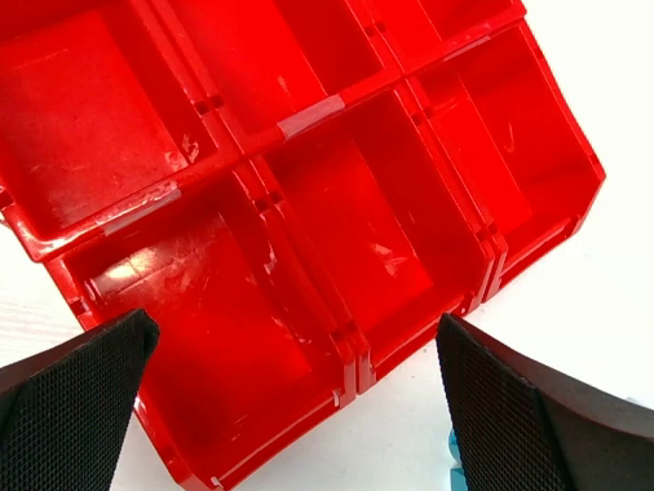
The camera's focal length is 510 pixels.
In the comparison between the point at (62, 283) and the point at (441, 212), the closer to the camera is the point at (62, 283).
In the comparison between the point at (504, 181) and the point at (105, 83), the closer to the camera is the point at (105, 83).
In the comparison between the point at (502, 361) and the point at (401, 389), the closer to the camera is the point at (502, 361).
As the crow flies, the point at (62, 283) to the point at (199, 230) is four inches.
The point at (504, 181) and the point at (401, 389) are eight inches apart.
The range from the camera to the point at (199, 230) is fourteen inches.
